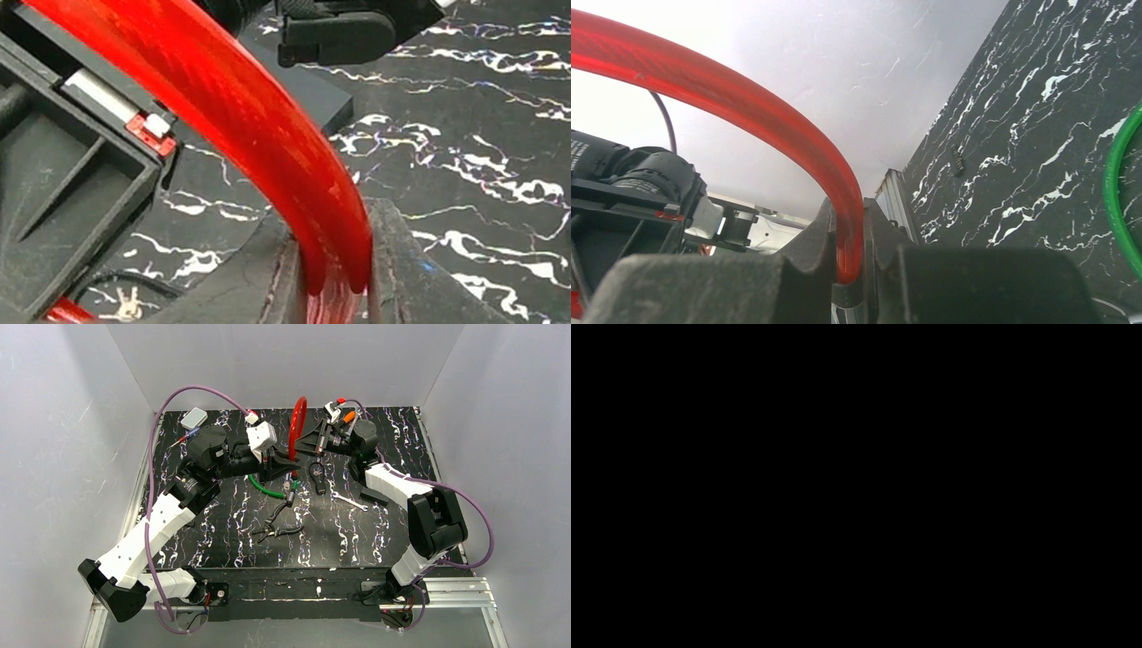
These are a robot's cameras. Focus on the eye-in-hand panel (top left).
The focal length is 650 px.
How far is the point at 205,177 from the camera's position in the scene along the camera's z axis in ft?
2.05

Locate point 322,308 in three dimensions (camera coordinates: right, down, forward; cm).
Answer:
(0.7, 2.7, 12.0)

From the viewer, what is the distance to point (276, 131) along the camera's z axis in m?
0.10

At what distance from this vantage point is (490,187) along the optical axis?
580 mm

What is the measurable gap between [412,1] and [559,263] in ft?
1.06

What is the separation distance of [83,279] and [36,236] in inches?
0.94

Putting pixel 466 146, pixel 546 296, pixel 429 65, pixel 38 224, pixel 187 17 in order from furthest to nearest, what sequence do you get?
pixel 429 65 > pixel 466 146 > pixel 546 296 > pixel 38 224 > pixel 187 17

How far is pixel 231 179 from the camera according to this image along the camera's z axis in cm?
62.1

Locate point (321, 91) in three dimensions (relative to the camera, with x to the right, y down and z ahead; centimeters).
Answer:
(3.7, -7.0, 63.8)

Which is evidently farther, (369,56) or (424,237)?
(424,237)

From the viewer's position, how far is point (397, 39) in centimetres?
32.2

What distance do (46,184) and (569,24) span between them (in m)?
0.61

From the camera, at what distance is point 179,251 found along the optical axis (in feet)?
1.92

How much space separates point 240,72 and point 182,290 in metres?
0.49

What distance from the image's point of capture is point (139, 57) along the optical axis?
86 mm

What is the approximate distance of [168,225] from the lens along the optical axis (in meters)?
0.60

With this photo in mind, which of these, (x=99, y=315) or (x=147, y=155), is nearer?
(x=147, y=155)

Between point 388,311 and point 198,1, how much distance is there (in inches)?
9.57

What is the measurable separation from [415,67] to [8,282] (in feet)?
1.68

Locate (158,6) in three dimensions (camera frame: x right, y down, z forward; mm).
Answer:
(-16, -20, 84)

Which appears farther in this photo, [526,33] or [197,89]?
[526,33]

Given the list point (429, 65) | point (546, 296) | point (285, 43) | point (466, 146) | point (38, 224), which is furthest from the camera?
point (429, 65)

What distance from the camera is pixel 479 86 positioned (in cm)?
64.8
